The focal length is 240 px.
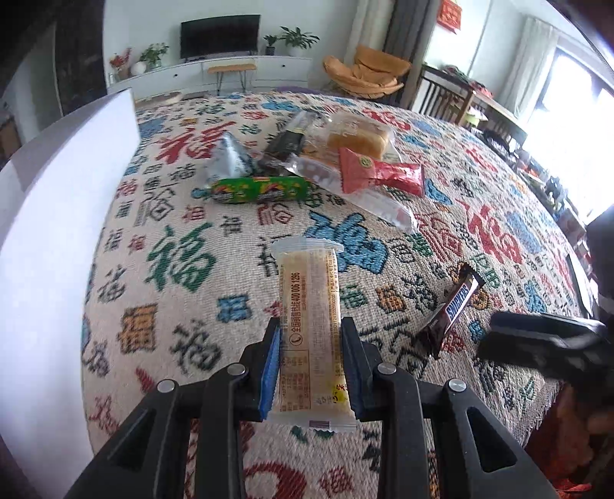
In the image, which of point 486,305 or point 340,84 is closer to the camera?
point 486,305

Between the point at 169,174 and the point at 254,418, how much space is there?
0.852 ft

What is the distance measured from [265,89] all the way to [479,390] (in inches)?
107.32

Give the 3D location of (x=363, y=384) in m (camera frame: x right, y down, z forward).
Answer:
(0.018, 0.041, 0.072)

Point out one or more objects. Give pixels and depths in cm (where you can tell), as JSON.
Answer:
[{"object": "red packet", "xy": [380, 173], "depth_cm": 19.9}, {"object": "dark bar", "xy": [286, 140], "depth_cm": 25.1}, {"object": "patterned cloth", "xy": [184, 315], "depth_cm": 14.2}, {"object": "green wrapped roll", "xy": [258, 189], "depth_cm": 19.7}, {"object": "white box", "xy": [58, 200]}, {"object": "clear wrapper", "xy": [310, 307]}]

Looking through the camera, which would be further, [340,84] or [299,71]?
[299,71]

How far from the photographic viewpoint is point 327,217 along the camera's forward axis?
214 millimetres

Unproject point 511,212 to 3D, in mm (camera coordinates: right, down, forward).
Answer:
(376, -97, 316)

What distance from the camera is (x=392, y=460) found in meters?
0.040

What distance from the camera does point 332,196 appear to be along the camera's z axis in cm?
23.3

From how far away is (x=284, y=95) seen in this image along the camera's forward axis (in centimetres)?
43.0

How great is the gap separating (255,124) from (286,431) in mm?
384

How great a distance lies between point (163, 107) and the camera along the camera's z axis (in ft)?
1.176

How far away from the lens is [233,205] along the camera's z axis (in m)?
0.206

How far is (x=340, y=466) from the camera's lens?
0.101 meters

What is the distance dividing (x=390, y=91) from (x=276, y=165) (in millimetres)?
1927

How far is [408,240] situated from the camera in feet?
0.700

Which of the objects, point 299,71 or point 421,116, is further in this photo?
point 299,71
